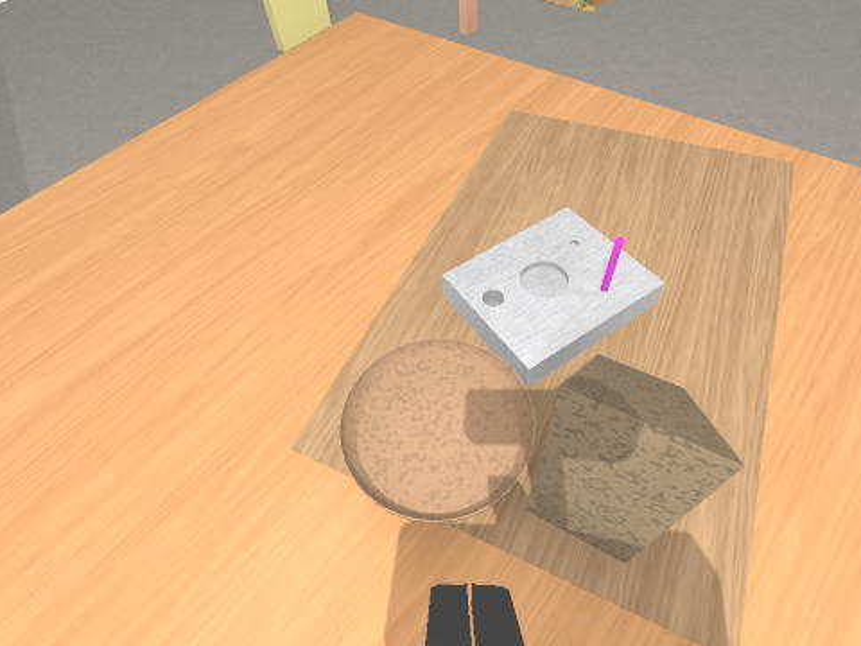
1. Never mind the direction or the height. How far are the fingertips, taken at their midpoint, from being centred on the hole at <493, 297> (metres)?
0.21 m
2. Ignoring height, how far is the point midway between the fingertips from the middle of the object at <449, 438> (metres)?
0.12 m
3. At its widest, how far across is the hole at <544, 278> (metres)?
0.04 m
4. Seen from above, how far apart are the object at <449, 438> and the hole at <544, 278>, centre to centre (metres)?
0.13 m
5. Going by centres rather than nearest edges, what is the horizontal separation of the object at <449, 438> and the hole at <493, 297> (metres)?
0.10 m
